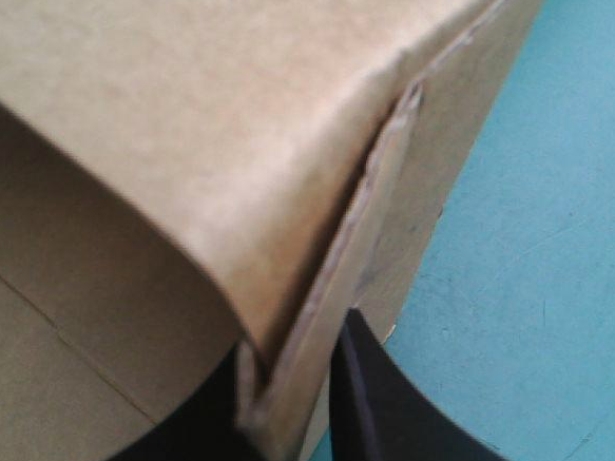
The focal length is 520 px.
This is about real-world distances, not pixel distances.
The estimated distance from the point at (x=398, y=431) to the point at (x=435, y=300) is 18.4 centimeters.
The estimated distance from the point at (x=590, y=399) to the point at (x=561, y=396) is 1.2 centimeters.
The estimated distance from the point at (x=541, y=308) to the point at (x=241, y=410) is 20.8 centimeters.
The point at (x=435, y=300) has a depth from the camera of 25.1 centimeters.
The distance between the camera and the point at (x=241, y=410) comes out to 7.8 centimeters.
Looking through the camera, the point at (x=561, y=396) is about 23.1 centimeters away.
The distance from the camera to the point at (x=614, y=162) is 28.3 centimeters.
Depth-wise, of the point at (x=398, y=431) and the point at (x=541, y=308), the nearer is the point at (x=398, y=431).
